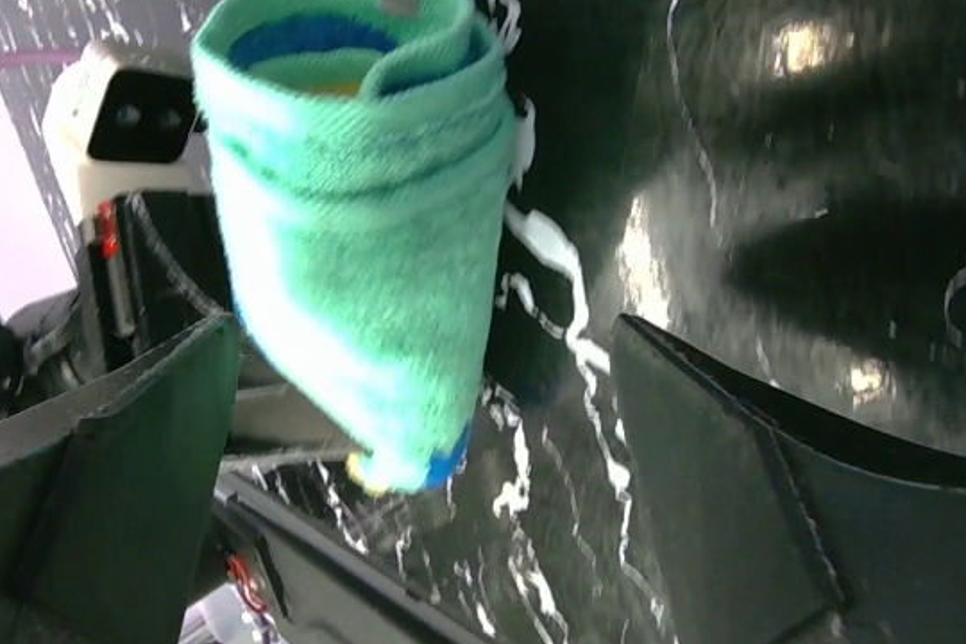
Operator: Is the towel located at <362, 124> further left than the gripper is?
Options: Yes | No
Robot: Yes
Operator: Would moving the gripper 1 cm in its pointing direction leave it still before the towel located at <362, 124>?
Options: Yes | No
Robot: Yes
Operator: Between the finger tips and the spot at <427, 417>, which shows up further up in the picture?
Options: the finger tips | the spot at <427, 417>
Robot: the finger tips
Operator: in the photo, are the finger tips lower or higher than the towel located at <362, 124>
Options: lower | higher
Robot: lower
